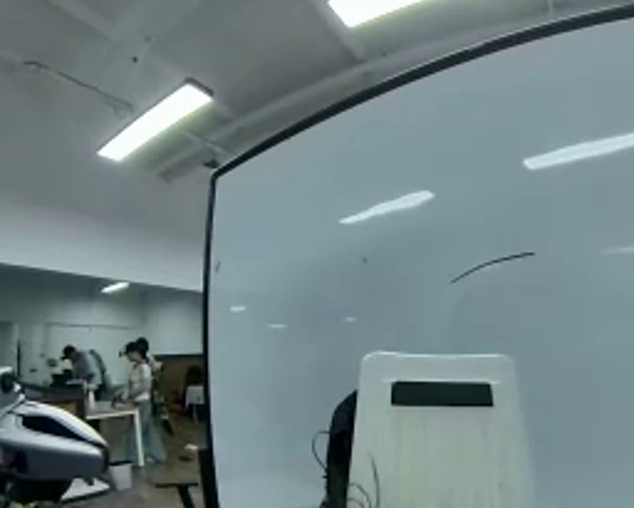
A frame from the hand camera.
**Estimate how far from the lens the surface at (600, 140) is.**
32.6cm

**Estimate how far from the lens the surface at (377, 410) is.**
9.5cm

**Estimate how far from the lens the surface at (157, 424) is.**
471.0cm

**Estimate how far from the lens the surface at (313, 8) is.**
275.4cm

